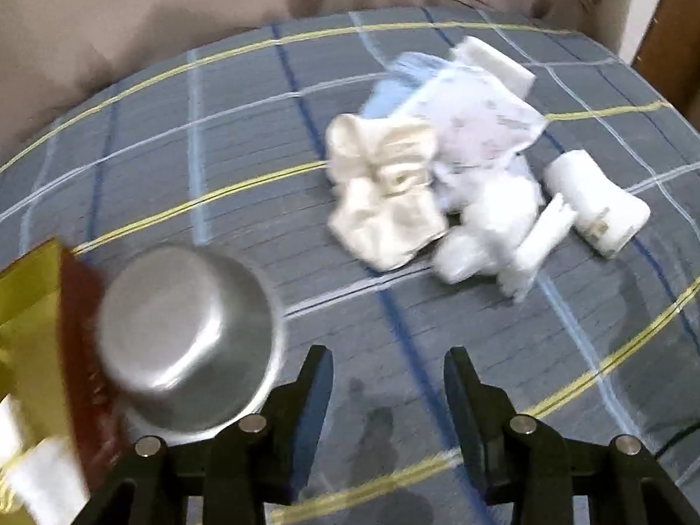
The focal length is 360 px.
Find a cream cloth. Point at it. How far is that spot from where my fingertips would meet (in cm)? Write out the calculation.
Where the fingertips would meet: at (386, 351), depth ≈ 13.1 cm
Cream cloth: at (386, 200), depth ≈ 21.1 cm
Ahead = object depth - fingertip depth = 21.1 - 13.1 = 8.0 cm
Right of the fingertips ≈ 0.0 cm
Down from the fingertips ≈ -6.9 cm
Total distance = sqrt(ahead^2 + right^2 + down^2) = sqrt(8.0^2 + 0.0^2 + (-6.9)^2) = 10.6 cm
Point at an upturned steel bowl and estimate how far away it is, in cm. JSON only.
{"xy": [181, 340], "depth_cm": 14.9}
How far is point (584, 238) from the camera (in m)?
0.239
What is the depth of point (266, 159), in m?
0.265
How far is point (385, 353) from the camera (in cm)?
19.2
